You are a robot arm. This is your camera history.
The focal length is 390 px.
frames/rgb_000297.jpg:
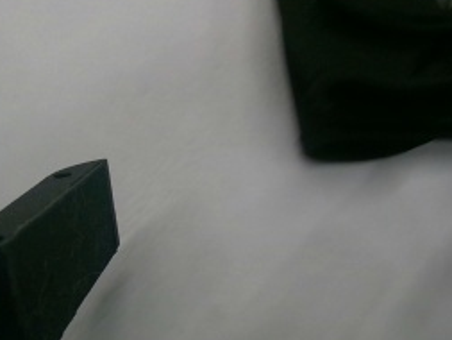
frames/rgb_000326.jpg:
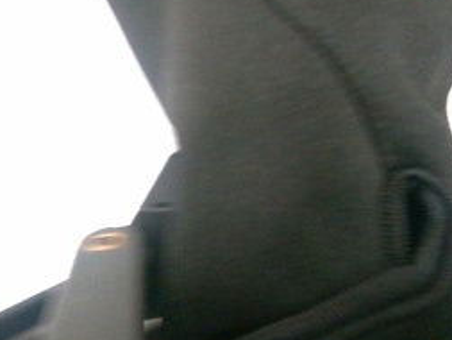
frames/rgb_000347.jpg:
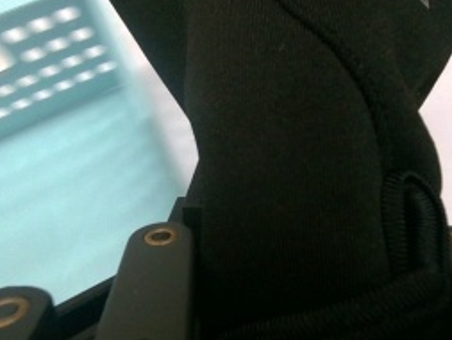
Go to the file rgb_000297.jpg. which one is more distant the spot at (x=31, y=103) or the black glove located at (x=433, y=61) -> the spot at (x=31, y=103)
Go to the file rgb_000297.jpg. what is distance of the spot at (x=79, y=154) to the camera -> ~12.7 centimetres
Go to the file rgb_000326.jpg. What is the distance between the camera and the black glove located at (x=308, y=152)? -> ~8.2 centimetres
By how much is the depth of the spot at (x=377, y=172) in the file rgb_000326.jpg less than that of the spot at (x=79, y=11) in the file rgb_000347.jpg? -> 14.9 centimetres
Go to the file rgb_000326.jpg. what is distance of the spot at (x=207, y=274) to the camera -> ~8.0 centimetres
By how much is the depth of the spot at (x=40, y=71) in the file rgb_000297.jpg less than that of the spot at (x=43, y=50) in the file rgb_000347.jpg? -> 10.2 centimetres
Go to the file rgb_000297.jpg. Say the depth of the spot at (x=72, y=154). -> ~12.7 centimetres
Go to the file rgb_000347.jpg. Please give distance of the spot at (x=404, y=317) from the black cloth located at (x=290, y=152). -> ~3.4 centimetres
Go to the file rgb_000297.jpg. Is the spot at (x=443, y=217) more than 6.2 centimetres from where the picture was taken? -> yep
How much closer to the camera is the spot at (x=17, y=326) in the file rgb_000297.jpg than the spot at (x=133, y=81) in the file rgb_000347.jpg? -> 21.6 centimetres
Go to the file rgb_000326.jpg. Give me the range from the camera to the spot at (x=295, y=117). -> ~8.3 centimetres
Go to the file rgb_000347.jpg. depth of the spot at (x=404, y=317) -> ~6.0 centimetres
